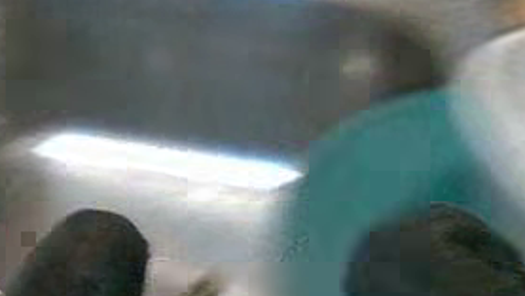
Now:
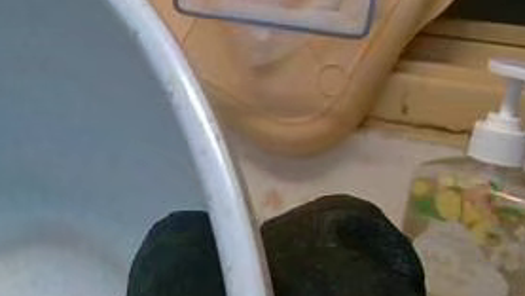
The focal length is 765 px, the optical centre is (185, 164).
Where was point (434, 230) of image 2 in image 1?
out of view
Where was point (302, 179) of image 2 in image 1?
out of view
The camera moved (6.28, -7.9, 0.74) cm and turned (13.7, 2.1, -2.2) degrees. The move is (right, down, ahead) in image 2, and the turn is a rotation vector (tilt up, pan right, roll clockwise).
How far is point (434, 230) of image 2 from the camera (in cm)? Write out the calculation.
In image 1: out of view, so can't triangulate
Depth ~ 41.6 cm
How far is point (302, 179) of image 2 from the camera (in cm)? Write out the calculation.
In image 1: out of view, so can't triangulate
Depth ~ 55.6 cm
